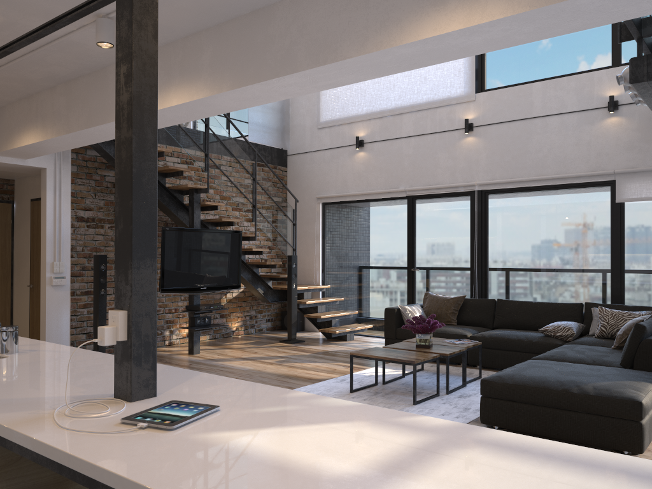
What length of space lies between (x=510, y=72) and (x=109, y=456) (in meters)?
6.98

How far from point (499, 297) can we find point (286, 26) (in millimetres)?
4990

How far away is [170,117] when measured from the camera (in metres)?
4.22

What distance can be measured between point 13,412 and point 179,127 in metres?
5.18

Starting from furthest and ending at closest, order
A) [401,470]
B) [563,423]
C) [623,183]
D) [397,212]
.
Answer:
[397,212], [623,183], [563,423], [401,470]

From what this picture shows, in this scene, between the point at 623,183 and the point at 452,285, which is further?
the point at 452,285

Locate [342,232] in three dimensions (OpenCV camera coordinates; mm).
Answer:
(250, -326, 8709)

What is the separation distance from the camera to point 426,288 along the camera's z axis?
7.83 m

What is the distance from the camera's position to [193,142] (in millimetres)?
6612

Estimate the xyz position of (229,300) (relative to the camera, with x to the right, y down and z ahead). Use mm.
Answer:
(-1423, 694, 8328)

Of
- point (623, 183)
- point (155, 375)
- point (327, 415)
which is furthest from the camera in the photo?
point (623, 183)

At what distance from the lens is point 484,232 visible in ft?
23.9

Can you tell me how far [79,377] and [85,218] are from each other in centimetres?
483

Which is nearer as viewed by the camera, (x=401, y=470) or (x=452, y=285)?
(x=401, y=470)

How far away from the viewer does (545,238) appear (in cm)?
684

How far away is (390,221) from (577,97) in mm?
2897

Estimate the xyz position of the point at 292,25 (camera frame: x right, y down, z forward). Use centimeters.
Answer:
(-19, -130, 322)

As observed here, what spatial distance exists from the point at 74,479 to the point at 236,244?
586 cm

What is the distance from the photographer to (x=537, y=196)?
22.6ft

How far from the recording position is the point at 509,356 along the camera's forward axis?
227 inches

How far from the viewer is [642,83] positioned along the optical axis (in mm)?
4187

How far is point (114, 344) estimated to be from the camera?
1814 mm
